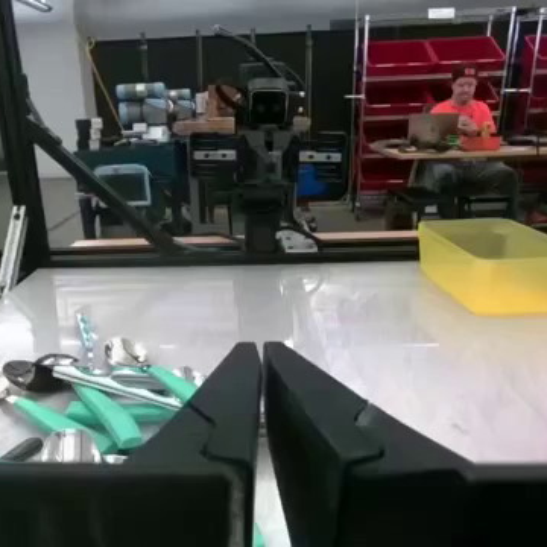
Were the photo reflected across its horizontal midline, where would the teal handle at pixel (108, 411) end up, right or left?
Left.
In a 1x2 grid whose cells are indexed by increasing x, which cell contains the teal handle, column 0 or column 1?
Column 0.
